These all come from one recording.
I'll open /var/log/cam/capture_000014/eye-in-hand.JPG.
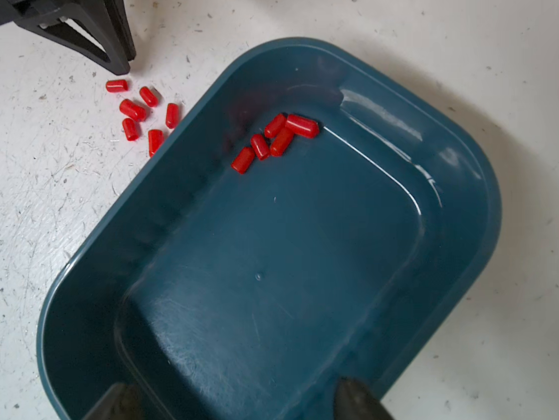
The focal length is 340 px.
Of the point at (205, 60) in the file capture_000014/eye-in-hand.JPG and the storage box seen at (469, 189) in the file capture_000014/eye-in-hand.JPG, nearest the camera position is the storage box seen at (469, 189) in the file capture_000014/eye-in-hand.JPG.
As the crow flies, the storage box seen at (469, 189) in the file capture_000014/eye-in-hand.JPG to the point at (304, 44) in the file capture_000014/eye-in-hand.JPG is 4.6 in.
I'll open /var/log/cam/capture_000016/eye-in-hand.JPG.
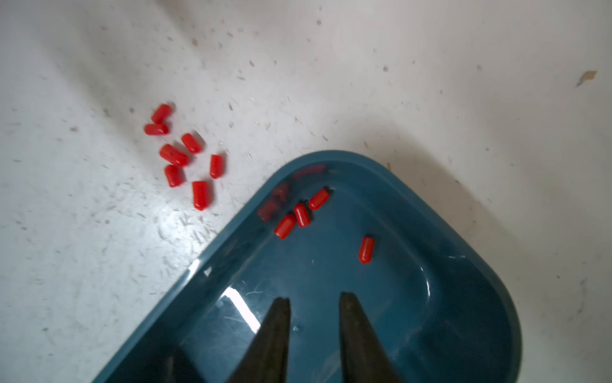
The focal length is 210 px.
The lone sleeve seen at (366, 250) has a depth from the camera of 6.9 in.
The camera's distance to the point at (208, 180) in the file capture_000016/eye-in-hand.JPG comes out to 7.4 in.
